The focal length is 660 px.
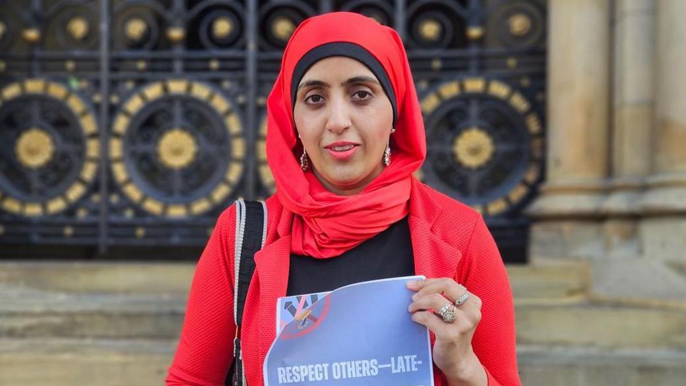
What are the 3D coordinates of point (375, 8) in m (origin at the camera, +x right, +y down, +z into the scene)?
(0.24, -1.36, 4.88)

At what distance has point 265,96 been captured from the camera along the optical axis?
4.93m

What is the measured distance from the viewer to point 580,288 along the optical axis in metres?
3.99

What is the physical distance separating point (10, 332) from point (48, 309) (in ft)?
0.80

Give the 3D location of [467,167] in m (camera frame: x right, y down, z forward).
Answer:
(0.89, -0.18, 4.71)

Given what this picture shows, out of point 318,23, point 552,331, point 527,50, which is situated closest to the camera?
point 318,23

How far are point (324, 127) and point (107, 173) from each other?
12.6 ft

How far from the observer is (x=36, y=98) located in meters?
4.92

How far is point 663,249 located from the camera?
373 centimetres

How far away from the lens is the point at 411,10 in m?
4.78

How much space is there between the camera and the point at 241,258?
1432 mm

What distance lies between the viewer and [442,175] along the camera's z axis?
15.7 ft

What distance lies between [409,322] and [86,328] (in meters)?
3.03

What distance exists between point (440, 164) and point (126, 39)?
2.54 m

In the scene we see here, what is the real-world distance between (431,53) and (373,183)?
11.6 feet

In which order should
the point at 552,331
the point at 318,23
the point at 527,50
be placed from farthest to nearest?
1. the point at 527,50
2. the point at 552,331
3. the point at 318,23

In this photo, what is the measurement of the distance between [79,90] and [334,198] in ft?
13.4

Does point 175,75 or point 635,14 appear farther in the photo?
point 175,75

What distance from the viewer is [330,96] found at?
1365 mm

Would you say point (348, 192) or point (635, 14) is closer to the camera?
point (348, 192)

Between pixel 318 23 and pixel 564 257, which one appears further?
pixel 564 257

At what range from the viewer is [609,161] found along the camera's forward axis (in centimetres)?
419

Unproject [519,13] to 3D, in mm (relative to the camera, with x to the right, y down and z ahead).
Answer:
(1261, -1282, 4727)
